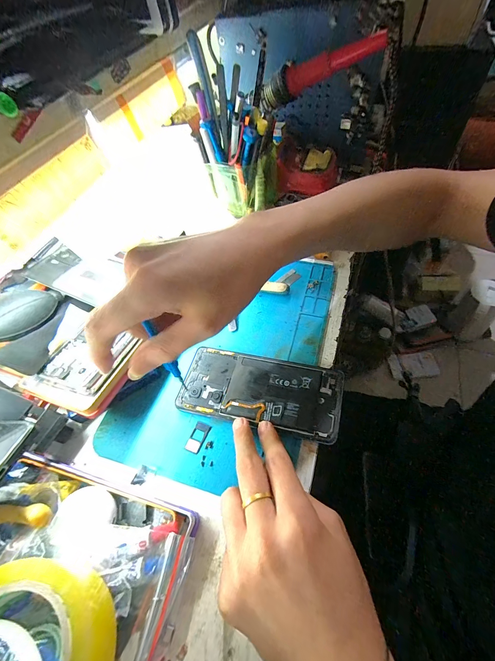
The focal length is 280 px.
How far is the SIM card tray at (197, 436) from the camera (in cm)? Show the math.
Opposite edges: (204, 423), (189, 452)
Actual size across the line of sight ~ 3.1 cm
Size in the image = sqrt((204 - 189)**2 + (452 - 423)**2) = 33 px
Distance = focal length * actual size / size in the image = 280 * 3.1 / 33 = 26.3 cm
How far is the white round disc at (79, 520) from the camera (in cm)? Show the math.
Opposite edges: (53, 518), (116, 518)
Actual size across the line of sight ~ 4.9 cm
Size in the image = 116 - 53 = 63 px
Distance = focal length * actual size / size in the image = 280 * 4.9 / 63 = 21.8 cm
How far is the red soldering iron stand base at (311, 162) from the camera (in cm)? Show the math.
Opposite edges: (291, 136), (291, 194)
Actual size across the line of sight ~ 8.8 cm
Size in the image = 194 - 136 = 58 px
Distance = focal length * actual size / size in the image = 280 * 8.8 / 58 = 42.5 cm
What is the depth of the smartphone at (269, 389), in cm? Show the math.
Opposite edges: (185, 374), (340, 411)
Actual size across the line of sight ~ 16.0 cm
Size in the image = sqrt((340 - 185)**2 + (411 - 374)**2) = 159 px
Distance = focal length * actual size / size in the image = 280 * 16.0 / 159 = 28.2 cm
